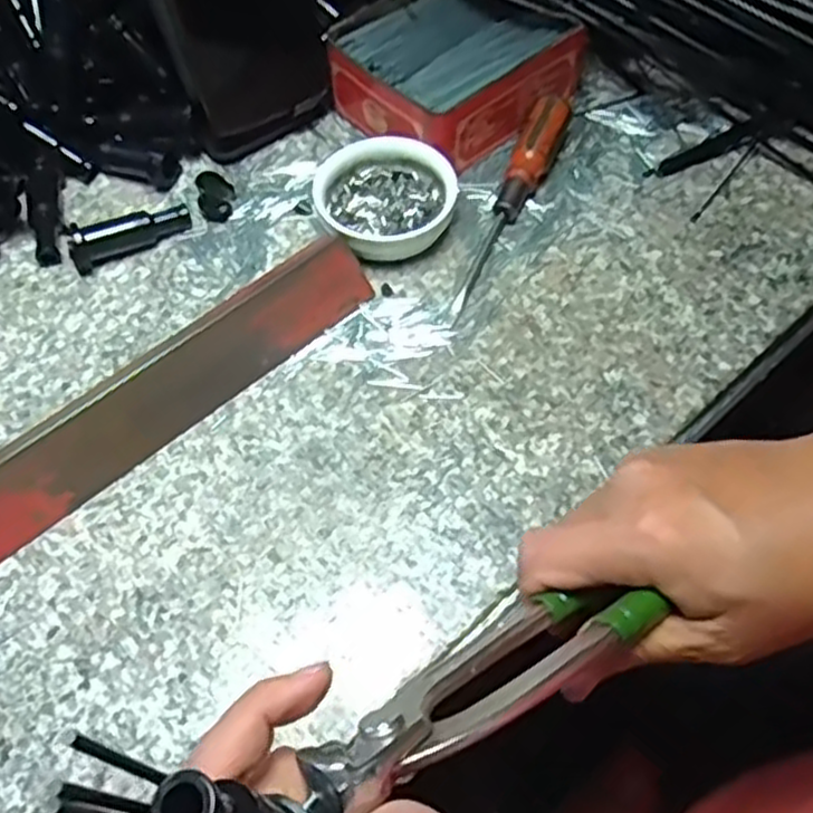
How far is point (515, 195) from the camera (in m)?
0.420
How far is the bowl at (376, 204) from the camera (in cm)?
43.3
